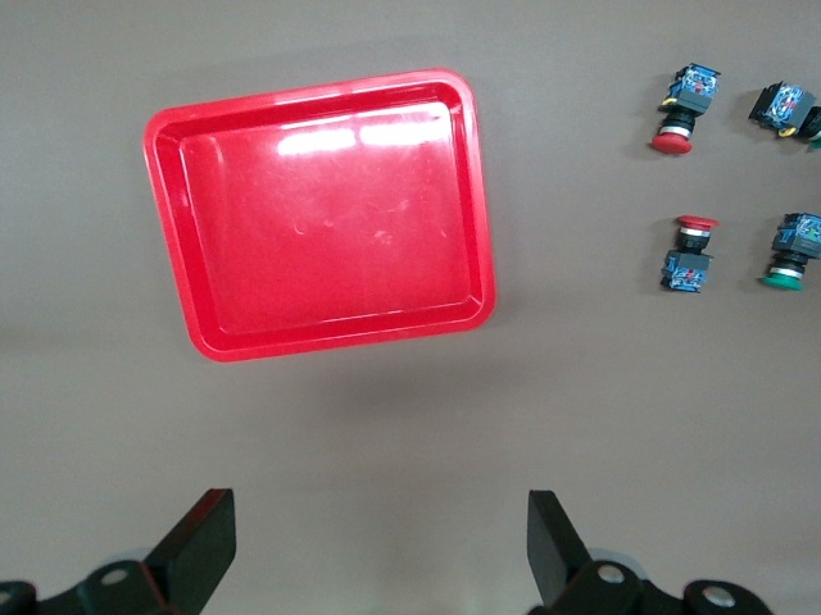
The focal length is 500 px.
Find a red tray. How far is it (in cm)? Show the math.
Pixel: (323, 214)
Endpoints: (166, 239), (483, 194)
Apparent size = sqrt((483 - 166)**2 + (239 - 194)**2) = 320 px
Real size ~ 32.3 cm
Depth = focal length * real size / apparent size = 500 * 32.3 / 320 = 50.5 cm
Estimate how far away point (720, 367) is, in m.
0.569
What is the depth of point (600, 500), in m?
0.605
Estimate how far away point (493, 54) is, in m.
0.497
